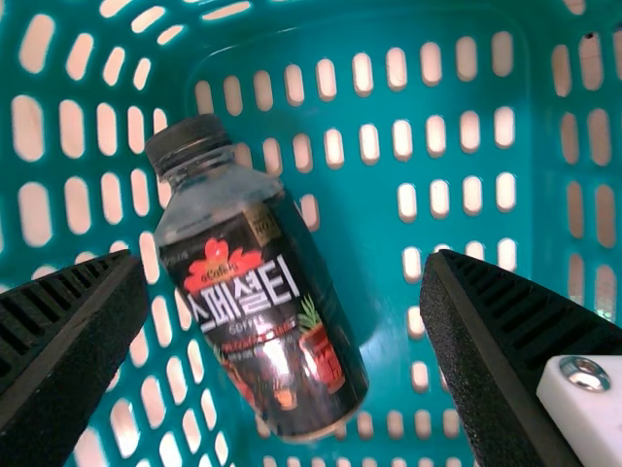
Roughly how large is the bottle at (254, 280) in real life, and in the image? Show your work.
True span ≈ 16.3 cm
Edges: (169, 128), (336, 426)
Span in pixels = √((336 - 169)² + (426 - 128)²) = 342 px
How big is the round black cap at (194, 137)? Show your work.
True span ≈ 3.8 cm
Edges: (149, 158), (222, 125)
Span in pixels = √((222 - 149)² + (158 - 125)²) = 80 px
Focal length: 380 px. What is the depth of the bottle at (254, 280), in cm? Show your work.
Distance from the camera = focal length · true span / span in pixels = 380 · 16.3 / 342 = 18.1 cm
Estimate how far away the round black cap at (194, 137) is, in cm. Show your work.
Distance from the camera = focal length · true span / span in pixels = 380 · 3.8 / 80 = 18.1 cm
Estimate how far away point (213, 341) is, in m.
0.181
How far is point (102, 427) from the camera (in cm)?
15.8
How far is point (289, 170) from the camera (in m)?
0.223
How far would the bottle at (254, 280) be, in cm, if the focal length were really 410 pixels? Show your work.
Distance from the camera = focal length · true span / span in pixels = 410 · 16.3 / 342 = 19.5 cm
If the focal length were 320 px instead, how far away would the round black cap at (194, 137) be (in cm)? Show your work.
Distance from the camera = focal length · true span / span in pixels = 320 · 3.8 / 80 = 15.2 cm
